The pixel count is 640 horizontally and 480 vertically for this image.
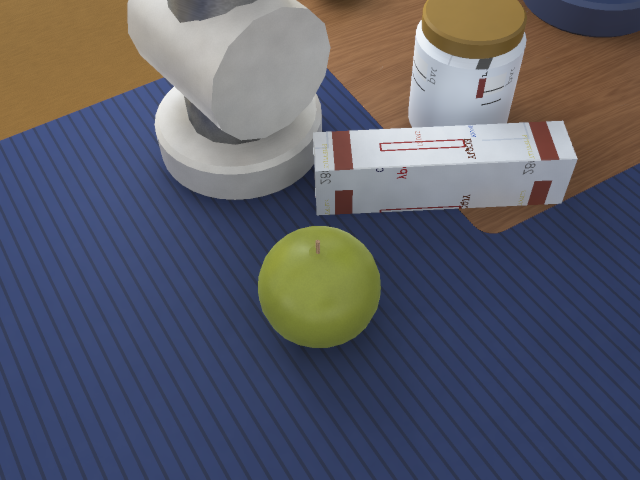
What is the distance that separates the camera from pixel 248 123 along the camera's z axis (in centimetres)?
48.8

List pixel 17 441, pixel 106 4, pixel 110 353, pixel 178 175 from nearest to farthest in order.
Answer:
pixel 17 441 → pixel 110 353 → pixel 178 175 → pixel 106 4

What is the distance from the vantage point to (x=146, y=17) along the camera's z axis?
18.96 inches

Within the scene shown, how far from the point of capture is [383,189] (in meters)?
0.510

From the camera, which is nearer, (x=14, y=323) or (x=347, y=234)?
(x=347, y=234)

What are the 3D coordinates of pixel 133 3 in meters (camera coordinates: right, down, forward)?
(-0.128, -0.162, 0.490)

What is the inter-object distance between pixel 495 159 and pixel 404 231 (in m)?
0.081

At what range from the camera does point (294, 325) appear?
41.9cm

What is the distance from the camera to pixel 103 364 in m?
0.456

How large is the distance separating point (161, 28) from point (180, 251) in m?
0.153

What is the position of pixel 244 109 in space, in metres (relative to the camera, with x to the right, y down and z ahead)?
(-0.050, -0.087, 0.477)

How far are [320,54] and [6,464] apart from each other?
0.325m

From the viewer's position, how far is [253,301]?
48.4 centimetres

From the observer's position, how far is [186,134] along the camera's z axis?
1.760ft

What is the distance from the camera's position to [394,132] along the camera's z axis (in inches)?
20.22

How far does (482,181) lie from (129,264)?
0.256 metres

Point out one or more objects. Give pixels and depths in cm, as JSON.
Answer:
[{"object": "box", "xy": [442, 167], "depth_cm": 49.5}]

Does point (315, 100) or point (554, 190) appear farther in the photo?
point (315, 100)
